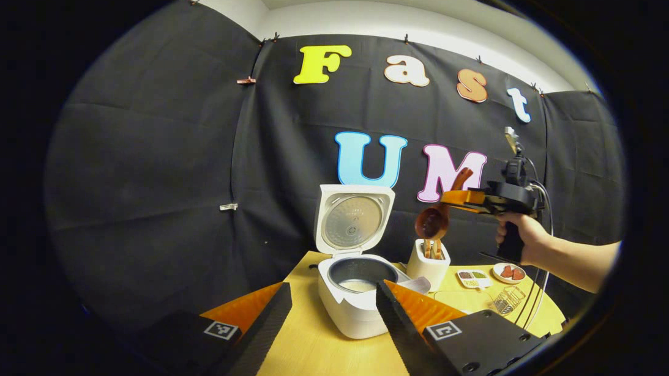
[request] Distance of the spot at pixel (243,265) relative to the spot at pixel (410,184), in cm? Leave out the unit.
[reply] 98.0
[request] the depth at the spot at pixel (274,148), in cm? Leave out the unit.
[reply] 88.0
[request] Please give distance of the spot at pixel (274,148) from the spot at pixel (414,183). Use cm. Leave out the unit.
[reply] 67.9
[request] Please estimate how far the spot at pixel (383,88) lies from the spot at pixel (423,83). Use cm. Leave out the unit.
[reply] 22.5
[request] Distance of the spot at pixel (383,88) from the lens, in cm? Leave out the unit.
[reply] 81.8
